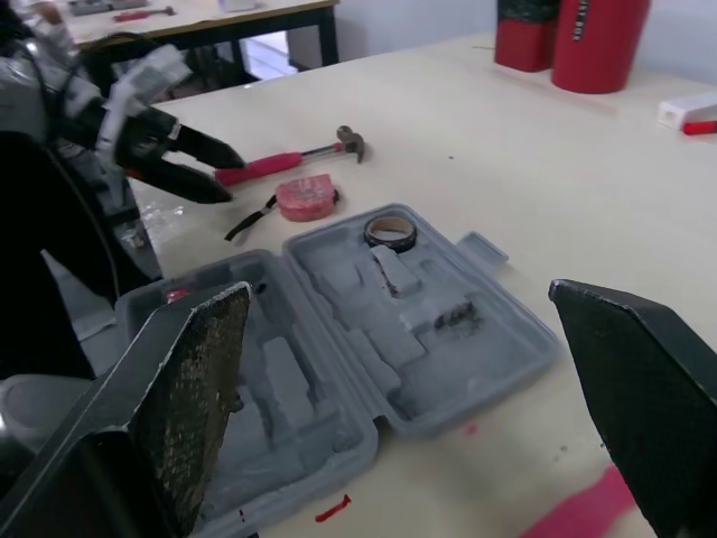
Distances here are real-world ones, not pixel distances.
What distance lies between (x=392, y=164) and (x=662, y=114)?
33.3 centimetres

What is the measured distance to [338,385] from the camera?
9.93 inches

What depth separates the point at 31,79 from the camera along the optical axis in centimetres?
35.1

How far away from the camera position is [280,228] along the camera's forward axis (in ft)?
1.344

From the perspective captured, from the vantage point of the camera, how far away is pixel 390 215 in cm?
38.3

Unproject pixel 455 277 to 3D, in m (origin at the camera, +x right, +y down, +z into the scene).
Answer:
(0.072, 0.009, 0.323)

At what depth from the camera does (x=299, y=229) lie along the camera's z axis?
407 millimetres

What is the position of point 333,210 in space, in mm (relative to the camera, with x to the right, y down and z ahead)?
(-24, -54, 423)

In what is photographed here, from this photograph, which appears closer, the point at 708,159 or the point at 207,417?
the point at 207,417

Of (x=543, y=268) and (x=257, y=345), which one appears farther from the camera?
(x=543, y=268)

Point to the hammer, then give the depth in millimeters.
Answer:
[285, 164], 494 millimeters

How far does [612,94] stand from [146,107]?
0.592 metres

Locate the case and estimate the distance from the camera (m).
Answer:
(370, 349), 0.274 m

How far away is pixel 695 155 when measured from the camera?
471 millimetres

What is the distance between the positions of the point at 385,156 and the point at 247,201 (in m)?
0.166

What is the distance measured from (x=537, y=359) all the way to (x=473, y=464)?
0.253 feet

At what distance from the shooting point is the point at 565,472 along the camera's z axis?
0.220 m

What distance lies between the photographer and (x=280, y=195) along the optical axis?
42.8cm

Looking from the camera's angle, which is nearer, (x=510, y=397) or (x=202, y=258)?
(x=510, y=397)
